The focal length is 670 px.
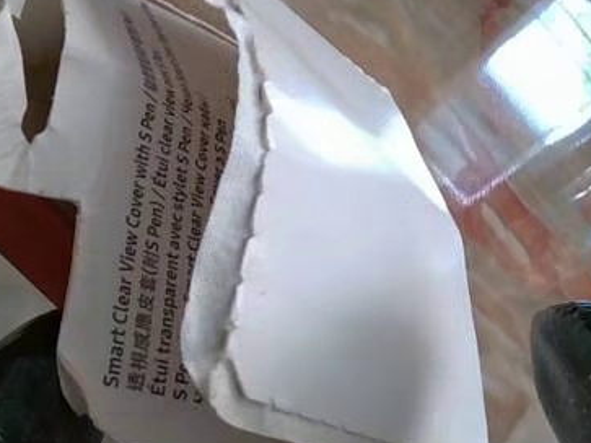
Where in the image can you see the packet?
(254, 233)

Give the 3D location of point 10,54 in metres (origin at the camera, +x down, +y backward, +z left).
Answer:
(-0.021, -0.086, 0.037)

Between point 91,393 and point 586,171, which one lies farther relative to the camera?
point 586,171

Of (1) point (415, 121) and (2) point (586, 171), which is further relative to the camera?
(2) point (586, 171)

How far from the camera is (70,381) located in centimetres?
6.9

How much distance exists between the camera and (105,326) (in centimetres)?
7.2

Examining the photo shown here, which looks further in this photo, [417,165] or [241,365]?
[417,165]

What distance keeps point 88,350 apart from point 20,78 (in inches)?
1.48

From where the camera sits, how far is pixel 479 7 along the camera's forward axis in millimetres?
361

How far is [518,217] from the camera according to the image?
9.11 inches

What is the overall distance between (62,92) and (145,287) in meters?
0.03

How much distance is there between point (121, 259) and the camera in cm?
7.7

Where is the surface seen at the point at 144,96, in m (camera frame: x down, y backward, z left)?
(-0.018, -0.097, 0.022)

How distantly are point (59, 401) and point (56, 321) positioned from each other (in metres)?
0.01

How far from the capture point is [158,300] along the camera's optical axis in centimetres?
7.7

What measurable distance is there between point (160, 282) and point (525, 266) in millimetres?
160

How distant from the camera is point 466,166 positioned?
22.5 cm

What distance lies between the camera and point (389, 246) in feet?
0.38
